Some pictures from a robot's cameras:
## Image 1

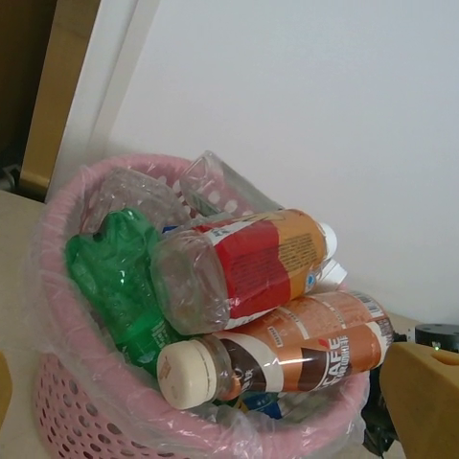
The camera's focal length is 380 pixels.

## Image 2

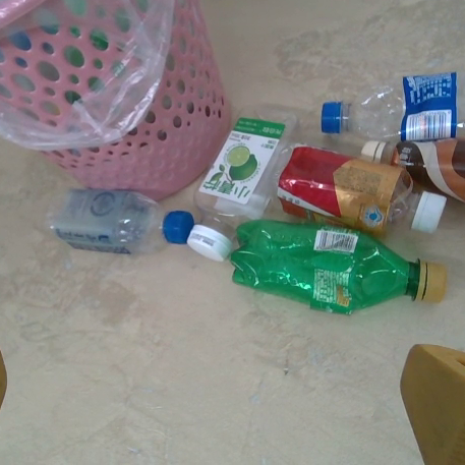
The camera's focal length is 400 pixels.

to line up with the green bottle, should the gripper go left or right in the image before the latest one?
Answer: left
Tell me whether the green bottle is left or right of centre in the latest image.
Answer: right
